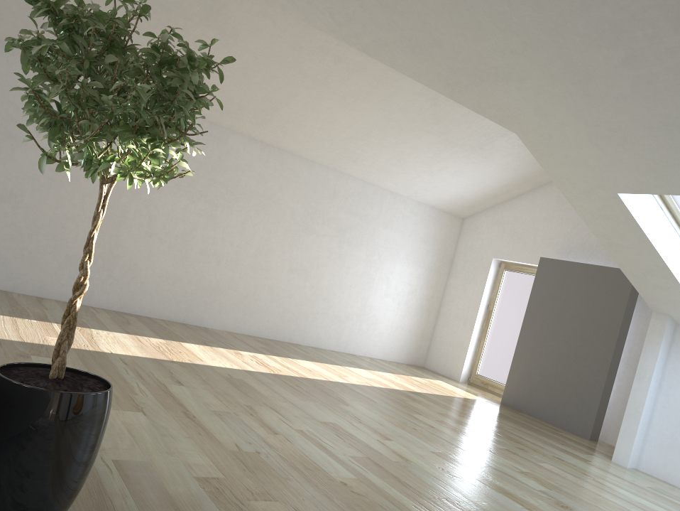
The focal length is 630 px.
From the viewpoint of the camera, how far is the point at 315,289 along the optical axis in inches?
391

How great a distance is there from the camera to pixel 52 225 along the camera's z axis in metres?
8.02

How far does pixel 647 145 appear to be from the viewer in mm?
4483

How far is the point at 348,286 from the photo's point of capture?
10.2 meters

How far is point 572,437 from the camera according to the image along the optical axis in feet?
24.9

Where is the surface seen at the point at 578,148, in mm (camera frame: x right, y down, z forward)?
(1919, -855, 5023)

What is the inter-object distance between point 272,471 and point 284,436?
82cm

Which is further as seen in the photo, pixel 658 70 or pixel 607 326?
pixel 607 326

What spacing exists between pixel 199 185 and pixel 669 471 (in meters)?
6.78

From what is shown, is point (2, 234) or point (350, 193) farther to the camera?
point (350, 193)

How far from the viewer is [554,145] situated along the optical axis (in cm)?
519

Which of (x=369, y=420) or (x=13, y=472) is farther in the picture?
(x=369, y=420)

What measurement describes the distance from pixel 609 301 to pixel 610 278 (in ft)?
1.00

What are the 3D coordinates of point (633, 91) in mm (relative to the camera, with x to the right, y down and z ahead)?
(1936, -1081, 4126)

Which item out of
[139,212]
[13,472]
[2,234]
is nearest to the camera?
[13,472]

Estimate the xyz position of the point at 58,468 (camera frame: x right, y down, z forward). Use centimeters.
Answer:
(-103, 78, 232)

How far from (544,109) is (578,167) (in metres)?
0.69

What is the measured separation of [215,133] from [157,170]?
22.0 feet

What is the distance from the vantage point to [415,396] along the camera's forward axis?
25.3ft

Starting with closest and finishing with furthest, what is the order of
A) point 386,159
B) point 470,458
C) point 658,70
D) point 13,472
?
point 13,472, point 658,70, point 470,458, point 386,159

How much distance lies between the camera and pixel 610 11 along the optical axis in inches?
146

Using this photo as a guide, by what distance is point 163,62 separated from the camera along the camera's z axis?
2.43 metres

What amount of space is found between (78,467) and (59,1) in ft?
5.35
